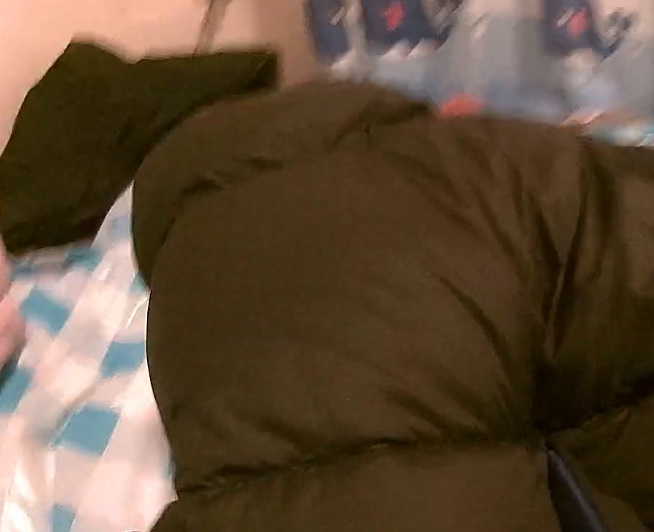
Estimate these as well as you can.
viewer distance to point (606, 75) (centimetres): 84.9
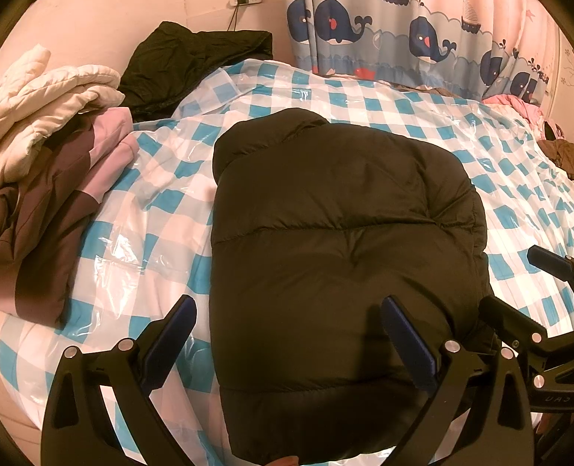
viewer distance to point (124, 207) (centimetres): 27.4
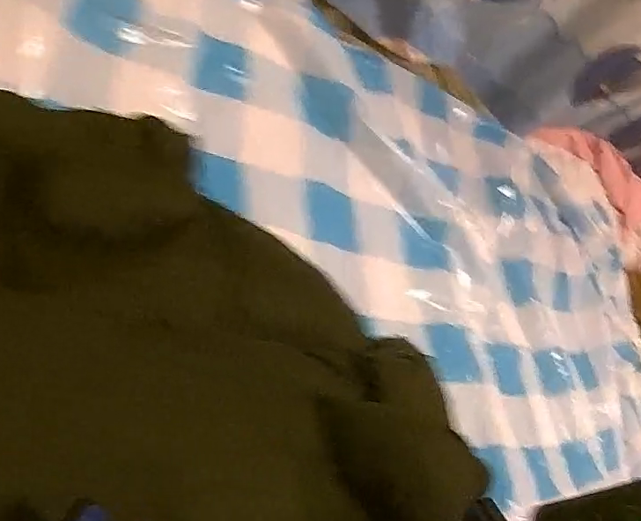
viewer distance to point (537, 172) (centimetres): 75.0
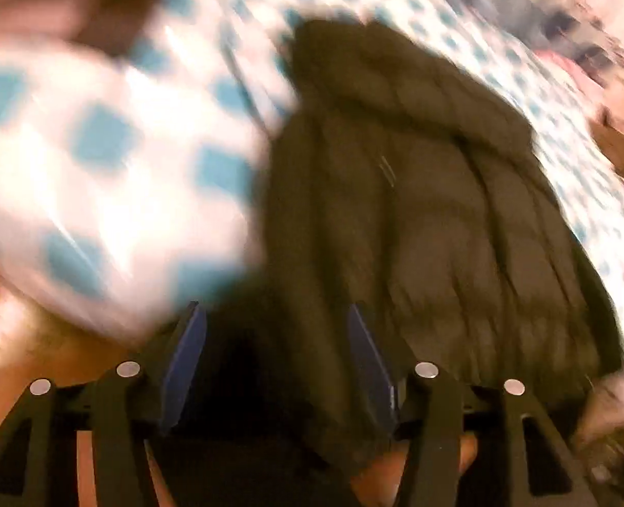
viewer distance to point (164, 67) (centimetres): 24.6
